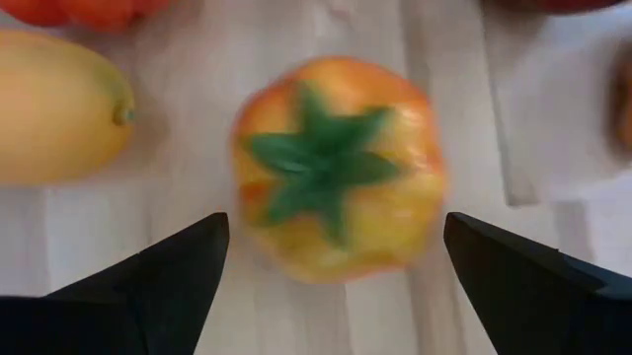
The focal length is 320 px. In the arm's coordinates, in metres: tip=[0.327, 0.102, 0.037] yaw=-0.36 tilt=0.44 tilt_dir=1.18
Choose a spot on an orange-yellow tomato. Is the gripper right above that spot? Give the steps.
Orange-yellow tomato: pixel (335, 168)
Spot straight below the gripper: (345, 229)
Gap right in the image ≈ -0.005 m
Gap up in the image ≈ 0.018 m
Image right, in the arm's axes = (cos(yaw), sin(yaw)) = (cos(-0.36), sin(-0.36)) = (0.936, -0.352)
Image up, in the arm's axes = (-sin(yaw), cos(yaw)) = (0.352, 0.936)
Move = gap right * image right + gap up * image up = -0.005 * (0.936, -0.352) + 0.018 * (0.352, 0.936) = (0.002, 0.019) m
Target = tip + move = (0.327, 0.102) + (0.002, 0.019) = (0.329, 0.121) m
Length of the move = sqrt(0.002^2 + 0.019^2) = 0.019 m
Lined up (within 0.02 m)? 0.019 < 0.02, so yes
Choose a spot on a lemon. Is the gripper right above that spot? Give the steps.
Lemon: pixel (59, 108)
Spot straight below the gripper: (345, 229)
Gap right in the image ≈ -0.094 m
Gap up in the image ≈ 0.039 m
Image right, in the arm's axes = (cos(yaw), sin(yaw)) = (cos(-0.36), sin(-0.36)) = (0.936, -0.352)
Image up, in the arm's axes = (-sin(yaw), cos(yaw)) = (0.352, 0.936)
Move = gap right * image right + gap up * image up = -0.094 * (0.936, -0.352) + 0.039 * (0.352, 0.936) = (-0.074, 0.070) m
Target = tip + move = (0.327, 0.102) + (-0.074, 0.070) = (0.253, 0.172) m
Length of the move = sqrt((-0.074)^2 + 0.070^2) = 0.102 m
Lined up (within 0.02 m)? 0.102 >= 0.02, so no
